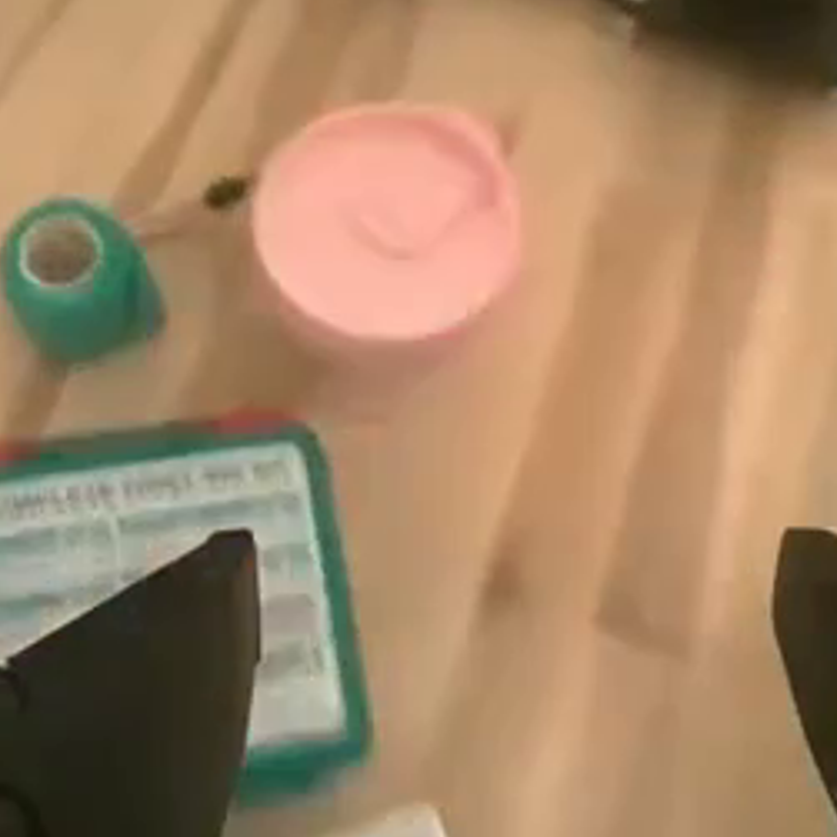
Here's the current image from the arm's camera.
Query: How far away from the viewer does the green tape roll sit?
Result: 40.7 cm.
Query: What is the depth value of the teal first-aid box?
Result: 35.4 cm.
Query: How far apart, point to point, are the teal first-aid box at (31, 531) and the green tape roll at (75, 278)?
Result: 10.3 cm.
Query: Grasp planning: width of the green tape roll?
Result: 5.1 cm.
